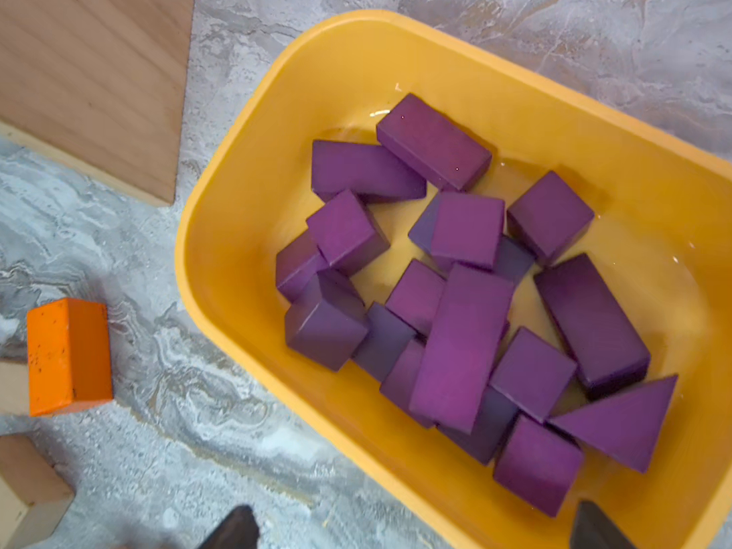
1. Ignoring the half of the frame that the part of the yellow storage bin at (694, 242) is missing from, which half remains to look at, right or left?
right
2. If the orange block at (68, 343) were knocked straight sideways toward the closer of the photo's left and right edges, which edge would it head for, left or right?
left
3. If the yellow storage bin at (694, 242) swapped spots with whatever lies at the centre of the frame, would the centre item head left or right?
right
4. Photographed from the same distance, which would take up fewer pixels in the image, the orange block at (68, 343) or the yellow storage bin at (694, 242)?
the orange block
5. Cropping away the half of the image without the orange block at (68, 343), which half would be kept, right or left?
left
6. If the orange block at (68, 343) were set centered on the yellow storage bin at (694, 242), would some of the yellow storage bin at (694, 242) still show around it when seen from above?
yes
